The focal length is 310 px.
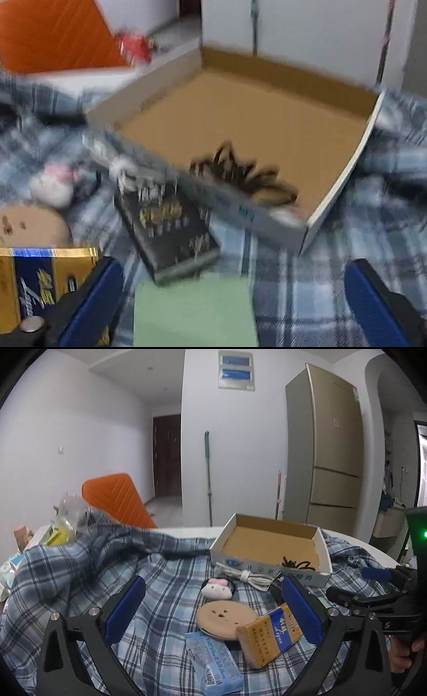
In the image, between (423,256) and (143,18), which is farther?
(143,18)

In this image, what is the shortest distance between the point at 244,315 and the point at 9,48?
919mm

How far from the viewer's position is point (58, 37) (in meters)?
0.806

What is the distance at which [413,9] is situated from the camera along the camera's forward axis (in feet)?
3.179

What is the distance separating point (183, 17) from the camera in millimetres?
3888

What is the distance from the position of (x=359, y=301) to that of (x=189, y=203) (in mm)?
137

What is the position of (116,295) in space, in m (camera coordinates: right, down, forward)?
(-0.035, 0.044, 0.101)

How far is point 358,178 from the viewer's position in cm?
24.8

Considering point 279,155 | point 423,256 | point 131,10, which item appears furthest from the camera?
point 131,10

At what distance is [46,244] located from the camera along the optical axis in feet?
0.611

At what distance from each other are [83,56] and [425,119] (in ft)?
3.101

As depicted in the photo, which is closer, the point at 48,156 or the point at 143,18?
the point at 48,156

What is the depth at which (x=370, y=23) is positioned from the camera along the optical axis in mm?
1087

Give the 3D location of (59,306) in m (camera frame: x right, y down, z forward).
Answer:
(-0.045, 0.038, 0.076)

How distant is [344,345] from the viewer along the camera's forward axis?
0.146 meters

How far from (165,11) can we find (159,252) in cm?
398.1

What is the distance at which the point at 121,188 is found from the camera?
0.249 meters

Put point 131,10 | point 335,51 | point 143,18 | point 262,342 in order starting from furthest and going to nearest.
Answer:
point 143,18 → point 131,10 → point 335,51 → point 262,342

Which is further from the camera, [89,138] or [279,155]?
[89,138]

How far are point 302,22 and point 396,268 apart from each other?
1.267 meters

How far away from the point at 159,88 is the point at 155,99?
0.045 feet

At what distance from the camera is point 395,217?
21.7cm

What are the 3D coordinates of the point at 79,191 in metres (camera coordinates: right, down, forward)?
(-0.121, 0.016, 0.259)
